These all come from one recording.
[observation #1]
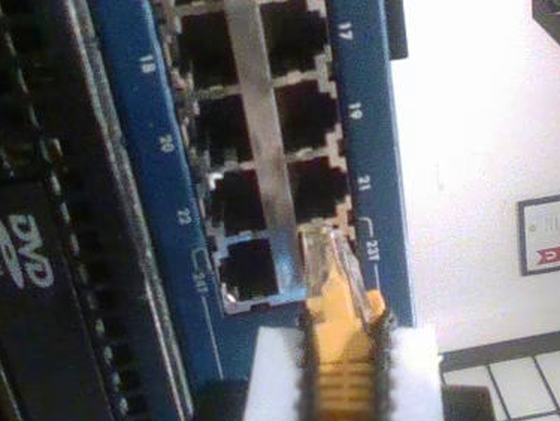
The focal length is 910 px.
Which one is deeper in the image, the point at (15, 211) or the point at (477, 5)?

the point at (477, 5)

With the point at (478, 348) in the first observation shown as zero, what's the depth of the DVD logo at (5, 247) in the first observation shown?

-4387 millimeters

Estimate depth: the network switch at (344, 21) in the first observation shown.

140 millimeters

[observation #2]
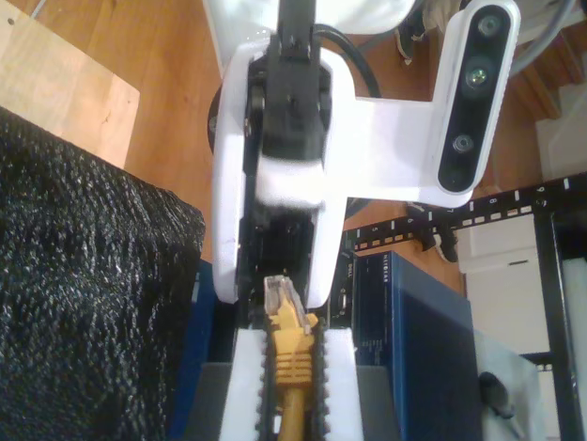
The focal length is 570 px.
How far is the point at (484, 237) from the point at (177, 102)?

2339 millimeters

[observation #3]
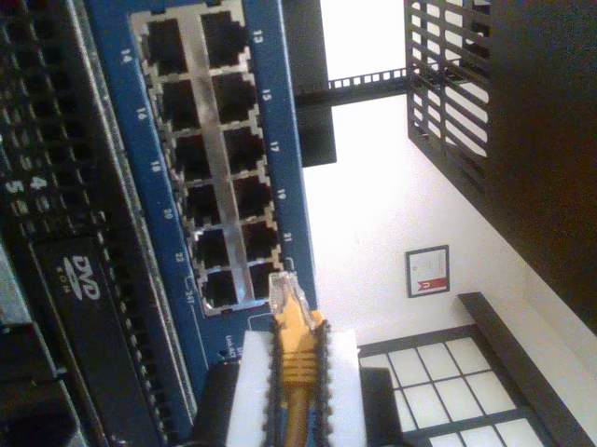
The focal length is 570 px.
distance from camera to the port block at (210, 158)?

147 millimeters

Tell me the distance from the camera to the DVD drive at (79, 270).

144 millimeters

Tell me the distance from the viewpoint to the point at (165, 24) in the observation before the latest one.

1969 millimeters

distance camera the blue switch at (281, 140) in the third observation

149 millimeters

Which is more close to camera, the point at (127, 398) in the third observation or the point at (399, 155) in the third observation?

the point at (127, 398) in the third observation

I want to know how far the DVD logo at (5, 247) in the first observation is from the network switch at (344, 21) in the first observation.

62 millimeters

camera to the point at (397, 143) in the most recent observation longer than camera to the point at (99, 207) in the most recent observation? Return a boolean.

true

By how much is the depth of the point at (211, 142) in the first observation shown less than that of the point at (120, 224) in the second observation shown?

450 millimeters

